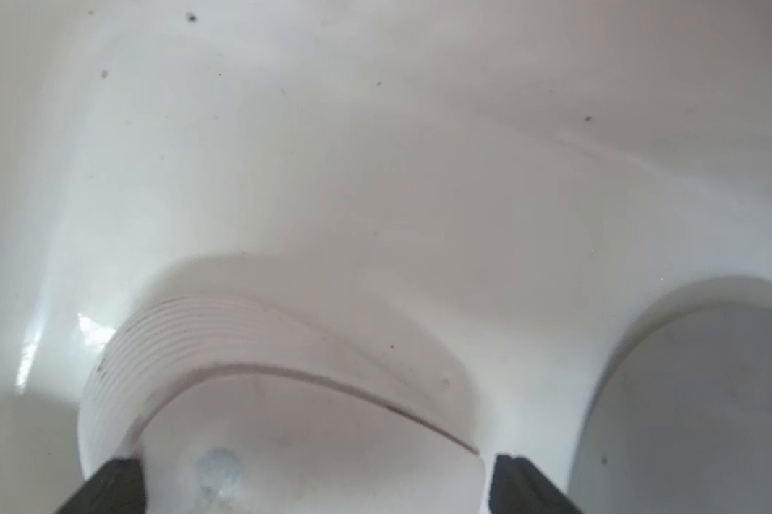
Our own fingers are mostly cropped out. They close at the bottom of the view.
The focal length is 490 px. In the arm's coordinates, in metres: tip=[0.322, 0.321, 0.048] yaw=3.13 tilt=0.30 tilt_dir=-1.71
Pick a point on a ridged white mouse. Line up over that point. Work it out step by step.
Ridged white mouse: at (295, 400)
Where the gripper would land: (324, 468)
Gap right in the image ≈ -0.006 m
Gap up in the image ≈ 0.011 m
Image right, in the arm's axes = (cos(yaw), sin(yaw)) = (cos(3.13), sin(3.13)) = (-1.000, 0.012)
Image up, in the arm's axes = (-sin(yaw), cos(yaw)) = (-0.012, -1.000)
Move = gap right × image right + gap up × image up = -0.006 × (-1.000, 0.012) + 0.011 × (-0.012, -1.000) = (0.006, -0.011) m
Target = tip + move = (0.322, 0.321) + (0.006, -0.011) = (0.328, 0.310) m
Length of the move = √(0.006² + (-0.011)²) = 0.013 m
Lined up before the move (within 0.02 m)? 0.013 < 0.02, so yes
